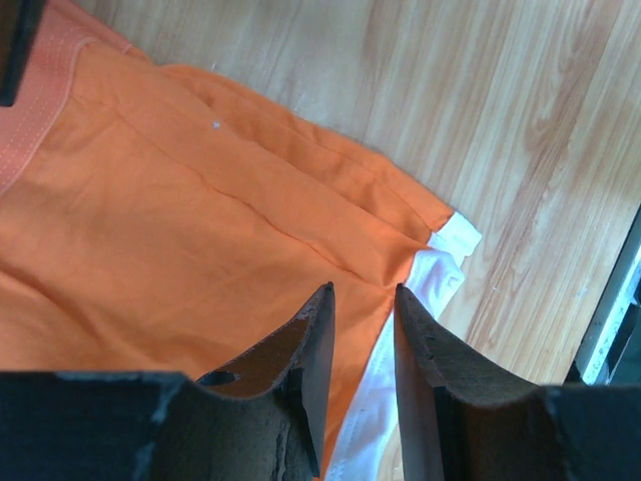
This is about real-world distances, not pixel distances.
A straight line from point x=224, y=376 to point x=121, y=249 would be 110 millimeters long.
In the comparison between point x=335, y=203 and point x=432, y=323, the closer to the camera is point x=432, y=323.
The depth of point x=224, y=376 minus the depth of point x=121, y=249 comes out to -92 millimeters.
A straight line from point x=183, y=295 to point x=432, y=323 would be 104 millimeters long.
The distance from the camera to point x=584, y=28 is 187 millimeters.
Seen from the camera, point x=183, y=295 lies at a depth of 172 millimeters.
